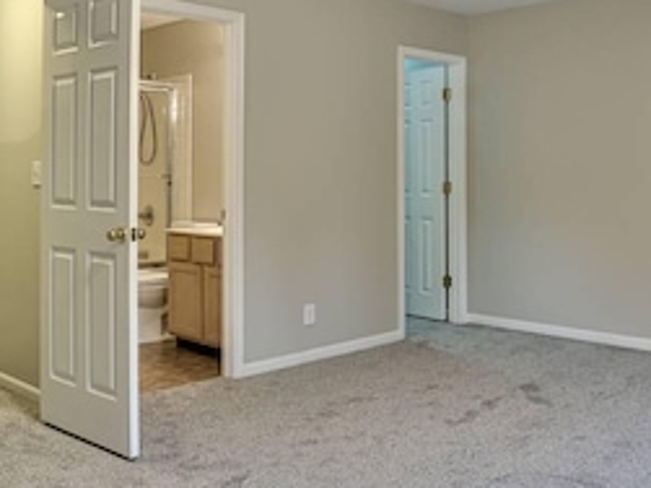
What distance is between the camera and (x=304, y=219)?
15.6ft

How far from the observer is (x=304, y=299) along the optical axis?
4795mm

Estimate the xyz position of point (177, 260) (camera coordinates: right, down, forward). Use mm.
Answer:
(-925, 89, 5536)

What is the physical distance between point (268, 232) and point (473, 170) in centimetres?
175

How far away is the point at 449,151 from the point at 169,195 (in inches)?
83.2

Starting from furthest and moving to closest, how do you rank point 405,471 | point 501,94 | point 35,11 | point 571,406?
point 501,94
point 35,11
point 571,406
point 405,471

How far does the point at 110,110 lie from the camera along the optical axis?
3.37 m

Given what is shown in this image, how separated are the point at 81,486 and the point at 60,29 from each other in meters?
1.89

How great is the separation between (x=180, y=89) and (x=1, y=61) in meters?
1.46

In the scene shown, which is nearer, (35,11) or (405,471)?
(405,471)

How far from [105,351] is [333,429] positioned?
0.98 meters

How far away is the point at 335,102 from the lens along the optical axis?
15.9 ft

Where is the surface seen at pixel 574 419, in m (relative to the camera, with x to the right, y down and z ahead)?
(1.13, 0.79, 3.48)

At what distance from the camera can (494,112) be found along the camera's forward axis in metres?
5.41

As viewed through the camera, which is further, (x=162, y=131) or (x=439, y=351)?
(x=162, y=131)

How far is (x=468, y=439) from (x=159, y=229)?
3.60m

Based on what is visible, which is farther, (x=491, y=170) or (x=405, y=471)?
(x=491, y=170)

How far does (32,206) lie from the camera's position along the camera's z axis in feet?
15.2

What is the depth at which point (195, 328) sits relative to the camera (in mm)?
5360

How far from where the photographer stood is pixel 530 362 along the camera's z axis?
14.8 ft

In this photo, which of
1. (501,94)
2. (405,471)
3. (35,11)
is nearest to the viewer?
(405,471)

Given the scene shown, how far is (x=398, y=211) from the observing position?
5223 millimetres

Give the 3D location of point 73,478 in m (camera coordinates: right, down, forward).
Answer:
(-0.87, 0.84, 3.20)
